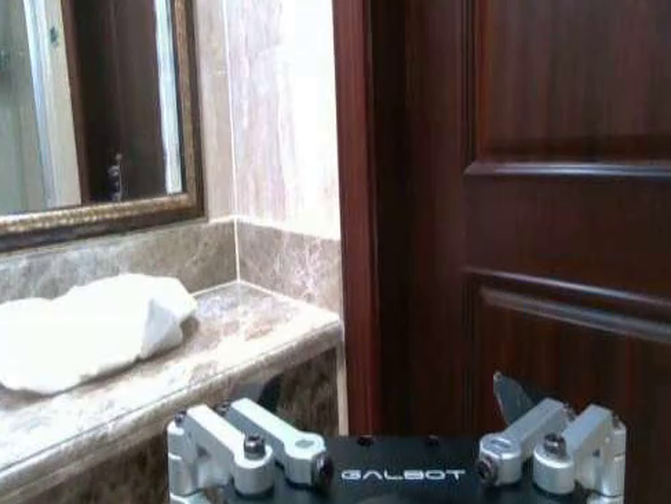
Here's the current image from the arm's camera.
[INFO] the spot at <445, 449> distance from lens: 5.4 inches
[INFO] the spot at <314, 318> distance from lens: 34.2 inches
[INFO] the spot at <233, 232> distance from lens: 43.3 inches
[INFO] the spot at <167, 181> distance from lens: 47.4 inches
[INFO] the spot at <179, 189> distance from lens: 40.1 inches
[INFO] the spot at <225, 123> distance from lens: 42.7 inches
